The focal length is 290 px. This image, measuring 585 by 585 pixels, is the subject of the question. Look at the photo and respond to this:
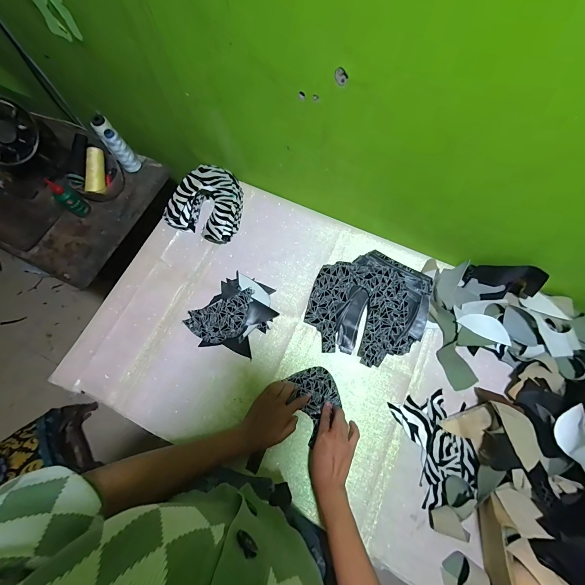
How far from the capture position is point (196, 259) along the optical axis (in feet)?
2.324

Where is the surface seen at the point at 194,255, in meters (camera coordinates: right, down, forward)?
(-0.240, -0.089, 0.709)

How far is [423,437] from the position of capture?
22.26 inches

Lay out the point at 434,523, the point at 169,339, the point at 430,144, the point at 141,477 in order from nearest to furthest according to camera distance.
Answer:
the point at 141,477 → the point at 430,144 → the point at 434,523 → the point at 169,339

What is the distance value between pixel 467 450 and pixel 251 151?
76.8cm

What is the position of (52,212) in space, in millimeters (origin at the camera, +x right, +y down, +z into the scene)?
(-620, -206, 748)

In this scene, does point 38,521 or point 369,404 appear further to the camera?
point 369,404

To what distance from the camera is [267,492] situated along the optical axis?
391 millimetres

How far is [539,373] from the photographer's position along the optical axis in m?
0.541

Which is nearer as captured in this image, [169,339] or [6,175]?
[169,339]

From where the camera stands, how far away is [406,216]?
23.77 inches

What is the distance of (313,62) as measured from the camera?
16.57 inches

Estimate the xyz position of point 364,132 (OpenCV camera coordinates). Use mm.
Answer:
(116, -258, 466)

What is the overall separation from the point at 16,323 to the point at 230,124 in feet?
5.414

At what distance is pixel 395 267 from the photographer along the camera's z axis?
64.5cm

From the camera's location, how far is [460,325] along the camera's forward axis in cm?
59.9

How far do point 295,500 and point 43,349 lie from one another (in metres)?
1.603

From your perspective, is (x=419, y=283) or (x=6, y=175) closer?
(x=419, y=283)

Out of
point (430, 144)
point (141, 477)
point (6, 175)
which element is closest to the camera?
point (141, 477)

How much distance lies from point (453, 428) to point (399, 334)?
0.676 feet

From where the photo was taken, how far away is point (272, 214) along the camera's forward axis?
0.744 meters

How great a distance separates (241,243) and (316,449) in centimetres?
48.5

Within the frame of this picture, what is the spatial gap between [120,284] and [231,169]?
1.296ft
